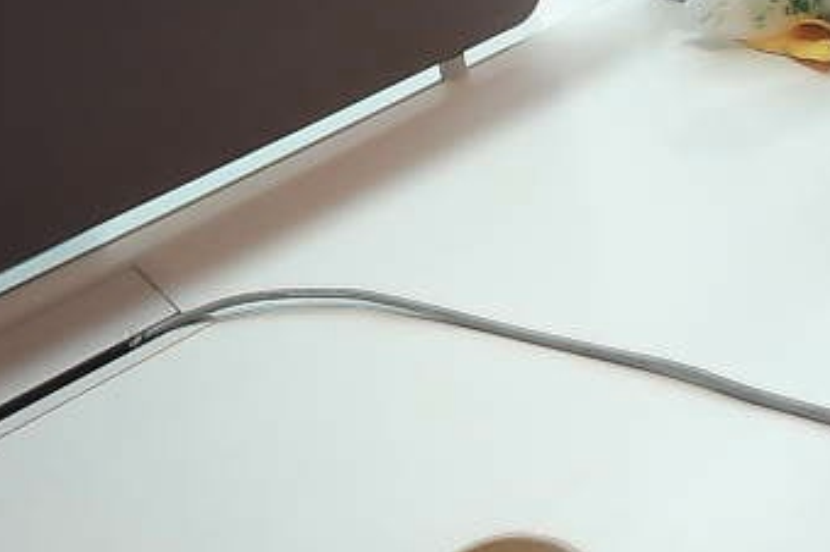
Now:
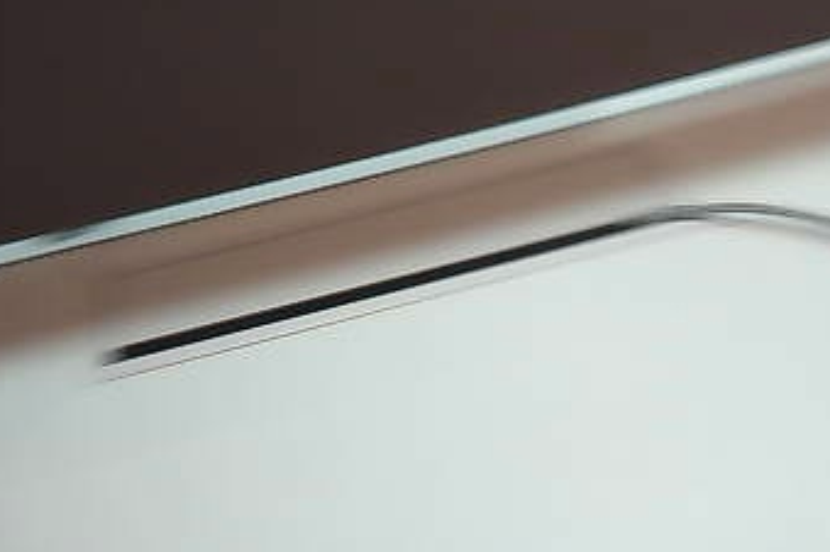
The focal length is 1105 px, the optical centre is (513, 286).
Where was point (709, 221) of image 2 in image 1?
[211, 320]
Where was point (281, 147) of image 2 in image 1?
out of view
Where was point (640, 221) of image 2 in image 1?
[149, 334]
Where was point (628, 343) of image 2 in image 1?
[143, 455]
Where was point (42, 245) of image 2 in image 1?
out of view
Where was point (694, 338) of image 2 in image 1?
[206, 432]
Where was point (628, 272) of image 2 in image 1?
[139, 386]
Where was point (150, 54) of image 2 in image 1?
out of view
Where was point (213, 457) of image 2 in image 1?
out of view
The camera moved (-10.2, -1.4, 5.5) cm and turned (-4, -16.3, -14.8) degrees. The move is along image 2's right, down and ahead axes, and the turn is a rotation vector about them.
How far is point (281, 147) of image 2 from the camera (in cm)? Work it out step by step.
Match in image 1: out of view, so can't triangulate
Depth ~ 74.4 cm
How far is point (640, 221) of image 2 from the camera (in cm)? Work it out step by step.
Match in image 1: (149, 334)
Lens distortion: small
Corrected for the turn = (149, 334) rotated by (4, 16.3, 14.8) degrees = (482, 206)
Parallax in x = 482 - 640 = -158 px
Pixels from centre = 482 - 513 = -31 px
Depth = (focal length * move right - pixels from centre * move ahead) / parallax = (1105 * (-10.2) - (-31) * 5.5) / (-158) = (-11271 - (-170.5)) / (-158) = -11100.5 / (-158) = 70.3 cm
